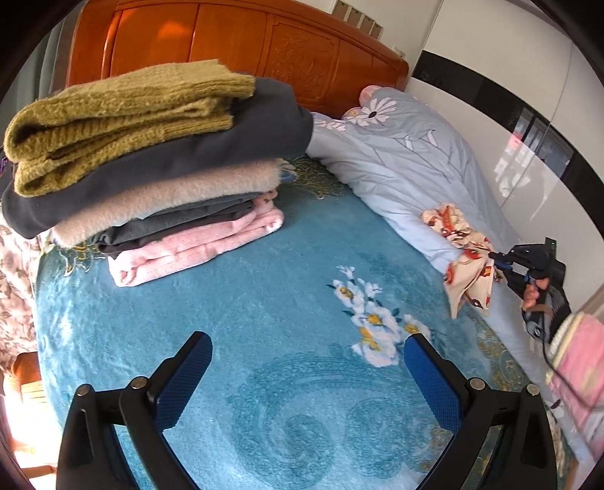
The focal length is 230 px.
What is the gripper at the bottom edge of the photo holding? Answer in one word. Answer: Nothing
I need the actual distance from the pale blue quilt at column 408, row 150 to the point at column 325, row 81, not the on-screen one. A rough figure will do. Answer: 21 inches
Tell me the distance between the point at column 261, row 213 and the teal plush blanket at column 264, row 301. A rough figure will do. Answer: roughly 6 inches
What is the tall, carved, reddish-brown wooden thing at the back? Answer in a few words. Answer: The bed's headboard
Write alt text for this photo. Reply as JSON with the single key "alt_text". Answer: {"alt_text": "Wide-angle view over a bed with a blue floral blanket, a stack of folded clothes on the left, and a hand-held gripper holding a patterned cloth on the right."}
